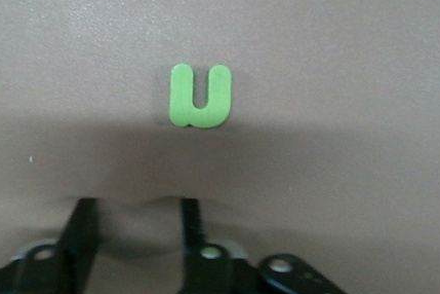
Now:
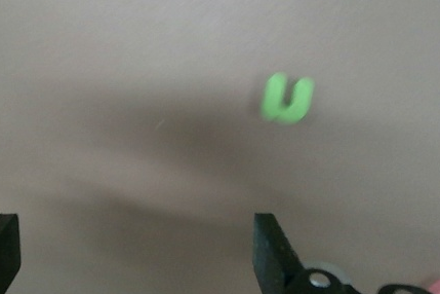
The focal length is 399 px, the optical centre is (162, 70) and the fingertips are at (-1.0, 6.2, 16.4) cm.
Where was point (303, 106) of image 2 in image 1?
[222, 103]
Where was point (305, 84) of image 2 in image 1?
[219, 74]
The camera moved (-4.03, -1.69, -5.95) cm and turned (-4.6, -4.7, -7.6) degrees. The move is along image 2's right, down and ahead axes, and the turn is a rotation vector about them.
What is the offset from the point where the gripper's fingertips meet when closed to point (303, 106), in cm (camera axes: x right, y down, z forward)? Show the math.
In image 1: (222, 103)
Lens distortion: small
With the camera's turn undone = (222, 103) rotated by (4.6, 4.7, 7.6) degrees = (253, 81)
Shift in x = 253 − 303 = -50 px
Pixels from centre = 253 − 162 = 91 px
Depth = (focal length × move right − pixels from centre × move ahead) ÷ shift = (399 × (-4.03) − 91 × (-5.95)) ÷ (-50) = (-1607.97 − (-541.45)) ÷ (-50) = -1066.52 ÷ (-50) = 21.3 cm
Right of the camera = (x − centre x) × depth ÷ focal length = (303 − 162) × 21.3 ÷ 399 = 7.5 cm
Down from the camera = (y − centre y) × depth ÷ focal length = (106 − 70) × 21.3 ÷ 399 = 1.9 cm
Offset = (right, down, depth) − fingertips = (7.5, 1.9, 21.3) − (-1.0, 6.2, 16.4) = (8.5, -4.3, 4.9) cm
Would closing now pinch that exact spot? no
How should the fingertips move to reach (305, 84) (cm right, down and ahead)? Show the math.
In image 1: (219, 74)
Lens distortion: small
With the camera's turn undone = (219, 74) rotated by (4.6, 4.7, 7.6) degrees = (254, 52)
Shift in x = 254 − 305 = -51 px
Pixels from centre = 254 − 162 = 92 px
Depth = (focal length × move right − pixels from centre × move ahead) ÷ shift = (399 × (-4.03) − 92 × (-5.95)) ÷ (-51) = (-1607.97 − (-547.4)) ÷ (-51) = -1060.57 ÷ (-51) = 20.8 cm
Right of the camera = (x − centre x) × depth ÷ focal length = (305 − 162) × 20.8 ÷ 399 = 7.5 cm
Down from the camera = (y − centre y) × depth ÷ focal length = (84 − 70) × 20.8 ÷ 399 = 0.7 cm
Offset = (right, down, depth) − fingertips = (7.5, 0.7, 20.8) − (-1.0, 6.2, 16.4) = (8.5, -5.5, 4.4) cm
Would closing now pinch that exact spot? no
